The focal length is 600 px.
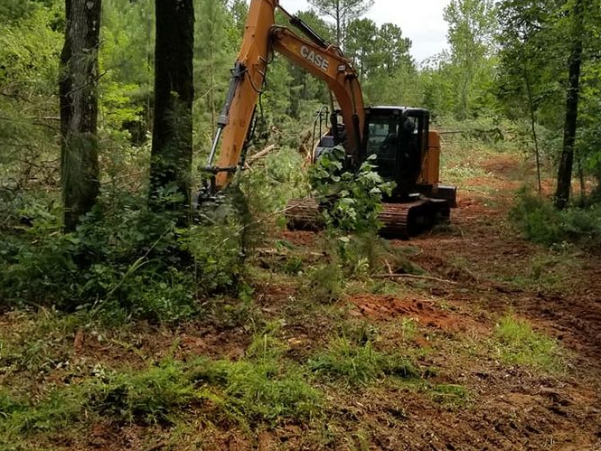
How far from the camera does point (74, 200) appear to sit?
5.93 meters

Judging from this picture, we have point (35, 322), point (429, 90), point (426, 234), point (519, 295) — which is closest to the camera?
point (35, 322)

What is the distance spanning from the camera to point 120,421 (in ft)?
12.6

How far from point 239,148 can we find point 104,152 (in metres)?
2.04

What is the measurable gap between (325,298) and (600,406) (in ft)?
8.53

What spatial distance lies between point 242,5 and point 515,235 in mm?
29420

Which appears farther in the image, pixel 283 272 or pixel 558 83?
pixel 558 83

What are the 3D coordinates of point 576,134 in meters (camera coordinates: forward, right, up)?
(13.25, 6.49, 2.13)

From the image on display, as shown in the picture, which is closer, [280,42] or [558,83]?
[280,42]

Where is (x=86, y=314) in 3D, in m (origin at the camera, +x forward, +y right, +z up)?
(4.99, -1.59, -0.65)

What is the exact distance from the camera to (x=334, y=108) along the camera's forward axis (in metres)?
11.3

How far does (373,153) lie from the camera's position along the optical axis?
12.0 meters

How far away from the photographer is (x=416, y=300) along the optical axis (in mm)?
6289

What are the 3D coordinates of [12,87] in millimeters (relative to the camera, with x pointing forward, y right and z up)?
(6076, -2676, 1329)

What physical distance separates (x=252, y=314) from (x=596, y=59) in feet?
32.3

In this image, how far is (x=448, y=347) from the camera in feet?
16.7

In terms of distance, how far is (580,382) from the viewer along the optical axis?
4.79m

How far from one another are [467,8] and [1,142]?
4609cm

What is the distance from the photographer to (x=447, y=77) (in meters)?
51.0

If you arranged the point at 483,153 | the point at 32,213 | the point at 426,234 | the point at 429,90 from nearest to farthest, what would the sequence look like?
the point at 32,213
the point at 426,234
the point at 483,153
the point at 429,90

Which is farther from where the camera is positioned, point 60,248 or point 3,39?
point 3,39

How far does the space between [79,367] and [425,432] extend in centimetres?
231

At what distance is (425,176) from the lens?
1285 centimetres
